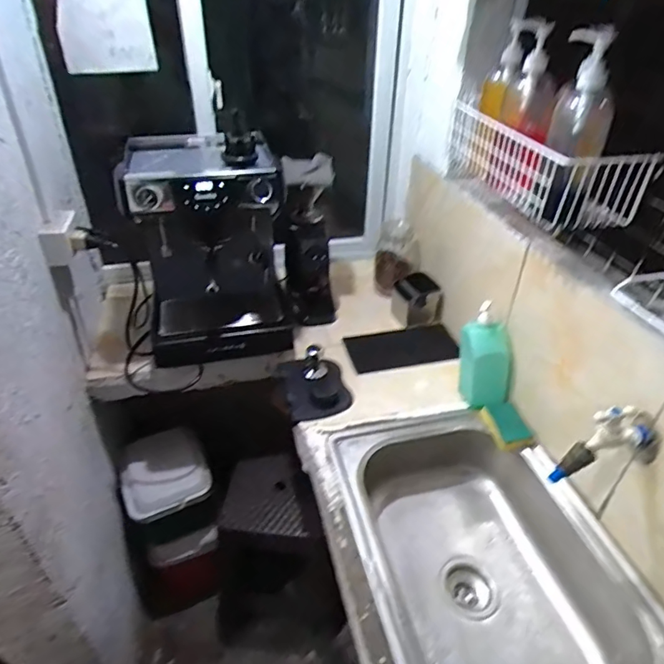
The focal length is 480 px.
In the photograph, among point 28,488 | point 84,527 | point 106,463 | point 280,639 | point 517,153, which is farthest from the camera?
point 280,639

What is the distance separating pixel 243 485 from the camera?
130.8 centimetres

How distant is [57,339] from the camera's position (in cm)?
102.3

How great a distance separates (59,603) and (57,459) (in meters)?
0.244

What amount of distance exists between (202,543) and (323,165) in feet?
3.585

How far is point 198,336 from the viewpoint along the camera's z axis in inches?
45.28

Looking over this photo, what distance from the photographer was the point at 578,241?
3.027 ft

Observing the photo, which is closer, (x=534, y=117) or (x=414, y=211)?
(x=534, y=117)

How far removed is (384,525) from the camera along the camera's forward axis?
1009 millimetres

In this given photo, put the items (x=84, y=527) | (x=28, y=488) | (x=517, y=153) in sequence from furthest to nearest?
1. (x=84, y=527)
2. (x=517, y=153)
3. (x=28, y=488)

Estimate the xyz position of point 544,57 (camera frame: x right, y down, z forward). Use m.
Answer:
(0.358, -0.462, 0.811)

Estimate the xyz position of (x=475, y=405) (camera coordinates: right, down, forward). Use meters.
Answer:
(0.315, 0.163, 1.059)

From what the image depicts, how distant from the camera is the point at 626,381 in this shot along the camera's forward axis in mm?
772

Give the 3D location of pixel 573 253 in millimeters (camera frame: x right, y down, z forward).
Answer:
(461, -149, 918)

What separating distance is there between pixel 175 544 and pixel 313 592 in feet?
1.458

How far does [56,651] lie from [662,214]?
1.296 meters

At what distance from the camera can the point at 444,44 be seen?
122.8cm

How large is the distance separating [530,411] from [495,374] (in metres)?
0.108

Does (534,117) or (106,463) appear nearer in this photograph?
(534,117)

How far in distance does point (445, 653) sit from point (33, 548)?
694 mm

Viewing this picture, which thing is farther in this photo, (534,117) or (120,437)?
(120,437)

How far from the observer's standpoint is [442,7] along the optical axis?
1166mm

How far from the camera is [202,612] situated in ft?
4.753
